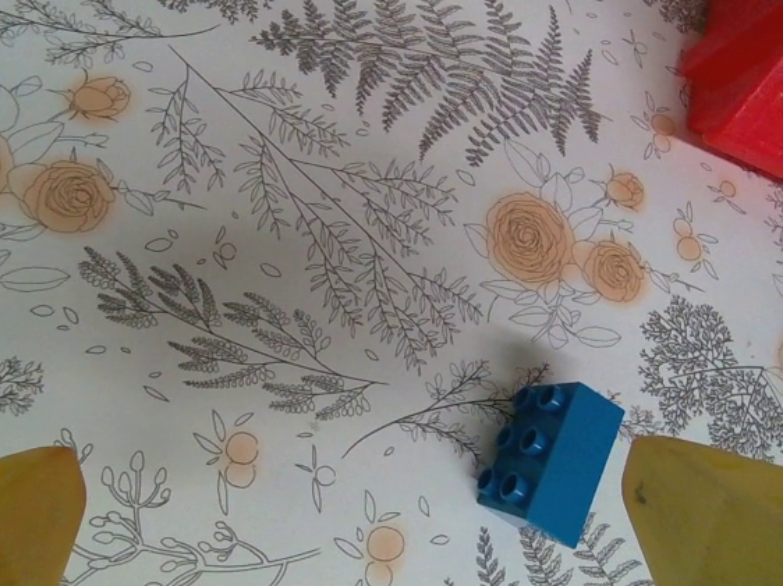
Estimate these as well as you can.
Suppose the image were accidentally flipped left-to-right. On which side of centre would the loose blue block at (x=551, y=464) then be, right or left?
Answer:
left
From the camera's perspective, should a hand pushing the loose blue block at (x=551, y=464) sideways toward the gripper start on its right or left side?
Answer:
right
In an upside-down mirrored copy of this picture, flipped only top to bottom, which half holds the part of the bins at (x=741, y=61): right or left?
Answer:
right
